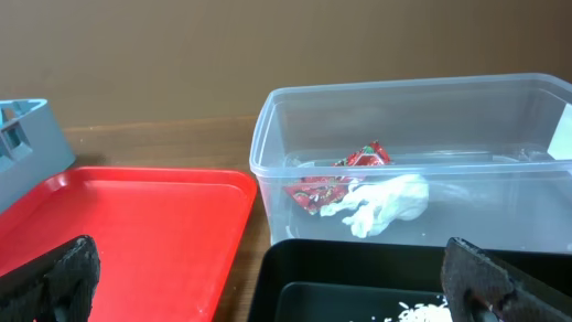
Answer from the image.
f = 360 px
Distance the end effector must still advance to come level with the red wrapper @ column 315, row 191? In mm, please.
Approx. 164mm
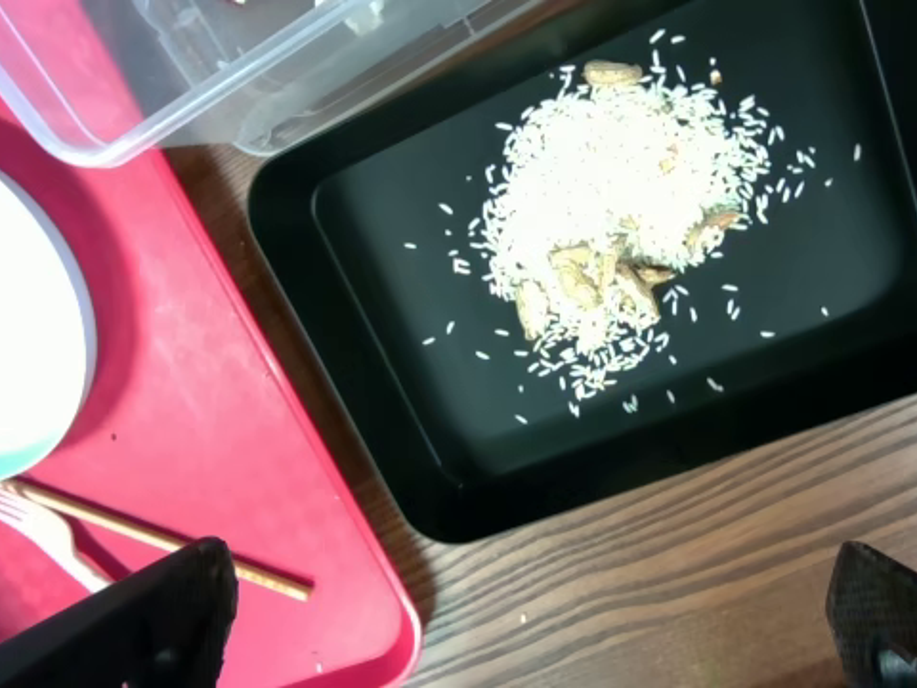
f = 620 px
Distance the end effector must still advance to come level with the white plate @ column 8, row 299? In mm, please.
Approx. 215mm
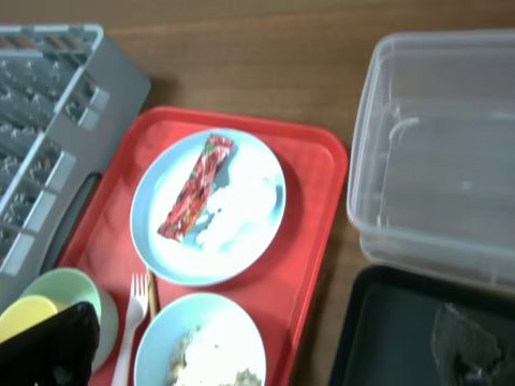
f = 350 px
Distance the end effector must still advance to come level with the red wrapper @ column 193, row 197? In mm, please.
Approx. 277mm
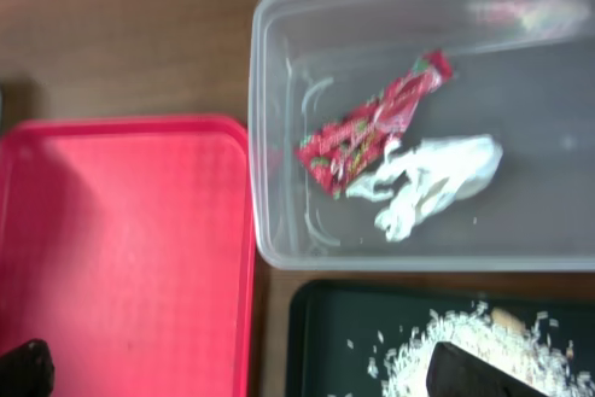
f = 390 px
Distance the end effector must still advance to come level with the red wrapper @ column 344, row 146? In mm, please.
Approx. 244mm
